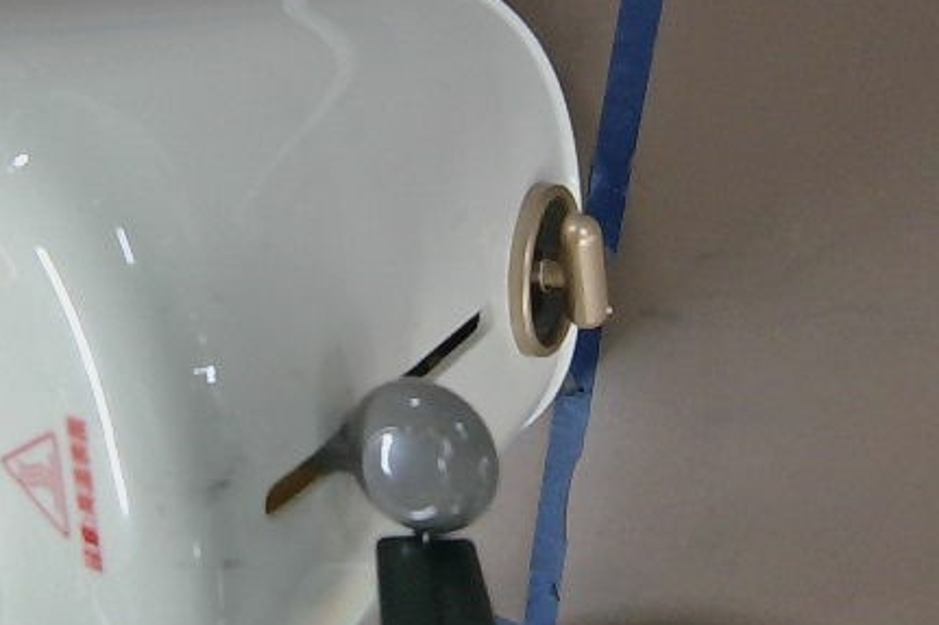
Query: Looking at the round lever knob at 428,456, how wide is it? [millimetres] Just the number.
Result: 25
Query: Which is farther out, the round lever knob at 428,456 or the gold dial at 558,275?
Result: gold dial
